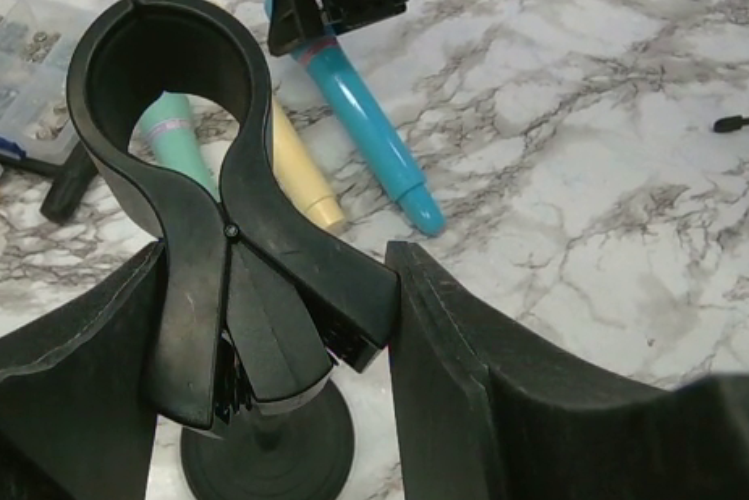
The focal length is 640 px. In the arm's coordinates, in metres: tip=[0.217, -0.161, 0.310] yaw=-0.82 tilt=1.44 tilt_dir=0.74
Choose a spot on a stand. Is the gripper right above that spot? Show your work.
Stand: at (266, 479)
Going straight down, the gripper lands at: (287, 259)
Offset right in the picture ≈ 0.003 m
Offset up in the picture ≈ -0.011 m
Picture right, in the arm's axes = (cos(yaw), sin(yaw)) = (cos(-0.82), sin(-0.82)) = (0.682, -0.731)
Picture up, in the arm's axes = (-sin(yaw), cos(yaw)) = (0.731, 0.682)
Move = offset right * picture right + offset up * picture up = 0.003 * (0.682, -0.731) + (-0.011) * (0.731, 0.682) = (-0.006, -0.010) m
New position = tip + move = (0.217, -0.161) + (-0.006, -0.010) = (0.211, -0.171) m
Length of the move = sqrt((-0.006)^2 + (-0.010)^2) = 0.012 m
Lined up (within 0.02 m)? 0.012 < 0.02, so yes
